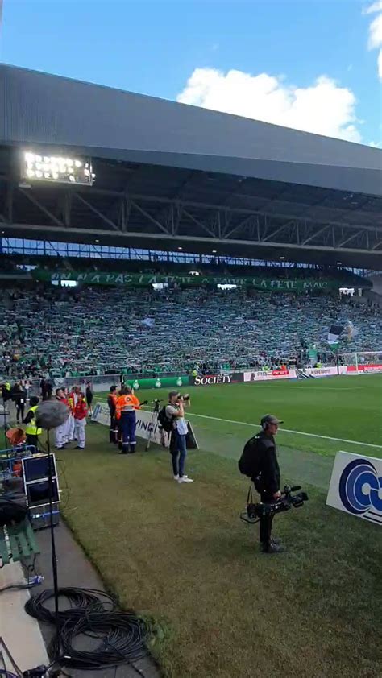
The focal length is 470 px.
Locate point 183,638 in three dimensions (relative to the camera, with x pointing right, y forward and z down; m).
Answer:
(-0.06, 3.87, 2.50)

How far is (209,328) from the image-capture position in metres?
49.2

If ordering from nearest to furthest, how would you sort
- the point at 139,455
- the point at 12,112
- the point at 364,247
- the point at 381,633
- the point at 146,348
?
the point at 381,633
the point at 139,455
the point at 12,112
the point at 146,348
the point at 364,247

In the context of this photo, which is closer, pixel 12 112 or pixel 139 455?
pixel 139 455

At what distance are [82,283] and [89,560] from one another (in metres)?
45.3

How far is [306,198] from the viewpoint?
37.8 m

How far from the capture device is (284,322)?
174 feet

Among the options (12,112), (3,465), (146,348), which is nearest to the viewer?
(3,465)

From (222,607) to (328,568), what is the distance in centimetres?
143

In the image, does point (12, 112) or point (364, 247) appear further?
point (364, 247)

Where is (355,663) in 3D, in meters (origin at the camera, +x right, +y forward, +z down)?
(1.23, 3.49, 2.44)

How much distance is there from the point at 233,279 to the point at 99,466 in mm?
44221

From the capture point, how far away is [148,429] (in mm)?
14148

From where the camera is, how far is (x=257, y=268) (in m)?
59.5

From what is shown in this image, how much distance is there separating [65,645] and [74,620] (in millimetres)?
372

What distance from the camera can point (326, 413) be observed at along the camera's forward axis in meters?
17.8

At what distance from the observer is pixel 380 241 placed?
51.6m

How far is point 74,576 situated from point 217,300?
4986cm

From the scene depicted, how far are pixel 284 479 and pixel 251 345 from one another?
38936mm

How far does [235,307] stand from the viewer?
177ft

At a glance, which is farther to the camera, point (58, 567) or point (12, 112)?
point (12, 112)

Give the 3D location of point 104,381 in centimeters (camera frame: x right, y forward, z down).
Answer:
(-634, 3403, 309)

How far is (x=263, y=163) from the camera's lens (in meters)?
30.0
